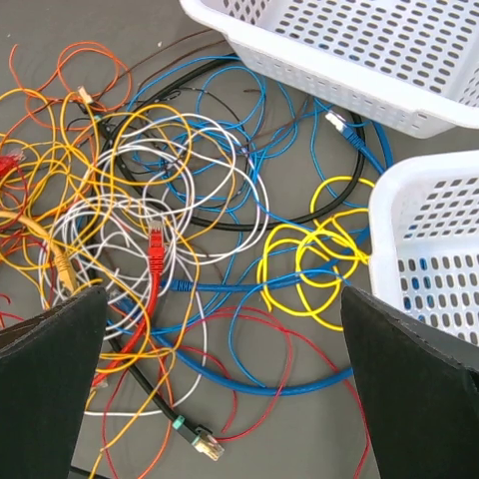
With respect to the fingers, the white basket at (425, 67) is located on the right.
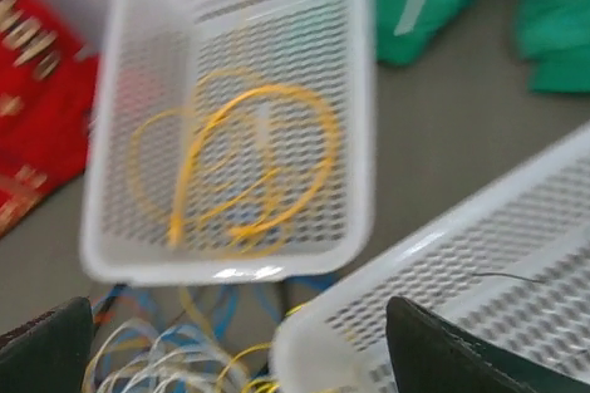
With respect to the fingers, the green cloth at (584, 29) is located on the right.
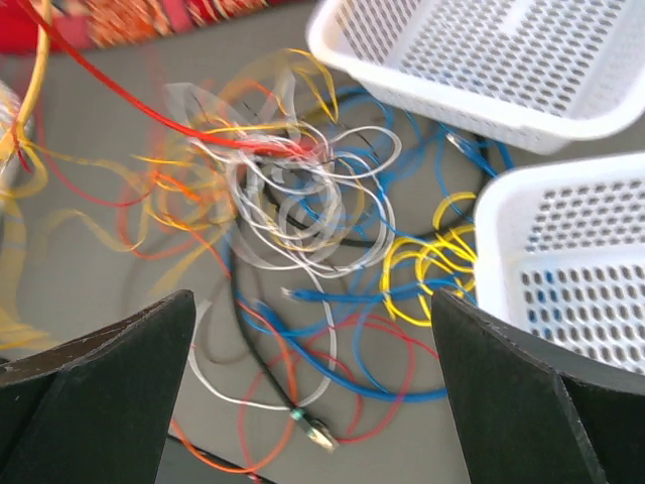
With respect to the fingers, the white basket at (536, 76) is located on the right.
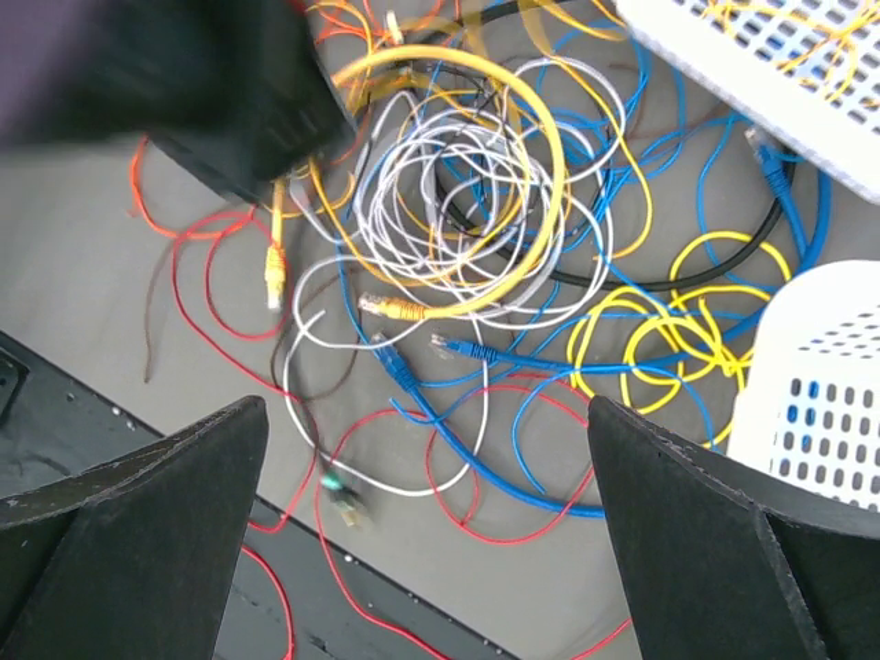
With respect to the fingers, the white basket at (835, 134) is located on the right.
